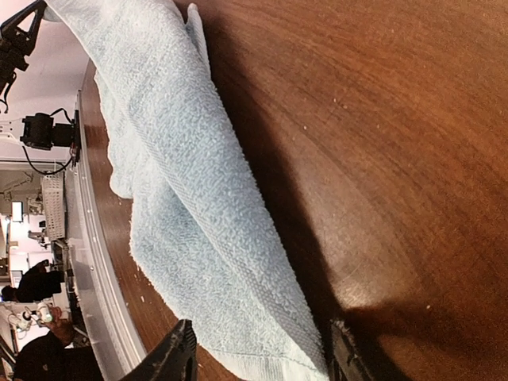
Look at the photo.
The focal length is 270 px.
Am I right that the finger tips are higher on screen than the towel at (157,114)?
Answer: No.
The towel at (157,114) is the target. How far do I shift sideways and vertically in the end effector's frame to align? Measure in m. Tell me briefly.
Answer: Go 0.055 metres to the left and 0.070 metres up.
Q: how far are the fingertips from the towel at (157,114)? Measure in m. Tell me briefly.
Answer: Close to 0.116 metres.
